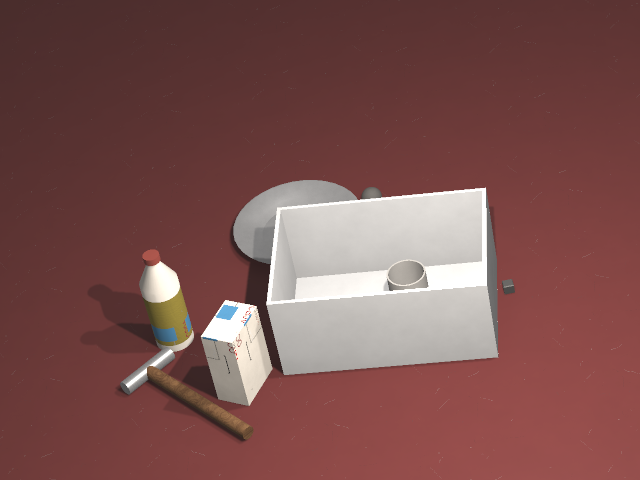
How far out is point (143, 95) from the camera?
4352 mm

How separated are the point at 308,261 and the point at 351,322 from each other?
0.925 feet

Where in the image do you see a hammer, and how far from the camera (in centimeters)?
[183,392], 360.1 centimeters

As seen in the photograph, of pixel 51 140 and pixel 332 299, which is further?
pixel 51 140

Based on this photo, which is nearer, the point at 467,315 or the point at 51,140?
the point at 467,315

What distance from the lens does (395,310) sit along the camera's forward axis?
3510mm

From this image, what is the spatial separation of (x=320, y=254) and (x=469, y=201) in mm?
301

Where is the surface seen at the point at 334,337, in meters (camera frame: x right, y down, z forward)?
(0.025, 0.169, 3.560)

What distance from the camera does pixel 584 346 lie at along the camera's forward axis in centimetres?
355.4

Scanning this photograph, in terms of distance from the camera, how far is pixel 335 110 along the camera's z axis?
13.767ft

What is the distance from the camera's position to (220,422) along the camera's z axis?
3.542m

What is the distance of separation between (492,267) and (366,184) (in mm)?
450

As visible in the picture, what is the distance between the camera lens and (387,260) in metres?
3.774

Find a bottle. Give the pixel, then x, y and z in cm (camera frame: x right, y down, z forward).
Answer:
[165, 304], at (-27.5, 11.5, 364.9)

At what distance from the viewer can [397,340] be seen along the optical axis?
11.668 feet

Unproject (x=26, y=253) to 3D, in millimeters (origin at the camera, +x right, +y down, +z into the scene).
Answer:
(-574, 26, 4012)

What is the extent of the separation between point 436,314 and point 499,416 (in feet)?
0.675

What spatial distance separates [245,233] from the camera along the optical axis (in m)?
3.920

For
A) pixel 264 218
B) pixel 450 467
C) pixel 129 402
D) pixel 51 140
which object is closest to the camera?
pixel 450 467
